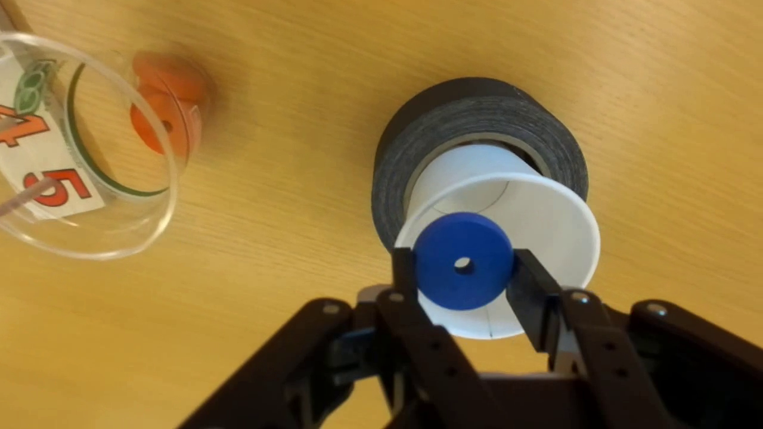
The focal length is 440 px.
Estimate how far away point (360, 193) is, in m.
0.300
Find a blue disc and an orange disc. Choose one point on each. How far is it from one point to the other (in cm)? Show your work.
Blue disc: pixel (462, 248), depth ≈ 16.3 cm
Orange disc: pixel (165, 72), depth ≈ 23.0 cm
Offset in the image plane ≈ 16.8 cm
Depth offset = 23.0 - 16.3 = 6.7 cm
Straight-line distance = √(offset in the image plane² + depth offset²) = √(16.8² + 6.7²) = 18.1 cm
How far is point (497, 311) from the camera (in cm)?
21.7
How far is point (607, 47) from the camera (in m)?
0.251
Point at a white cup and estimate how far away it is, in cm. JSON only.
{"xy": [478, 179], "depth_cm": 17.4}
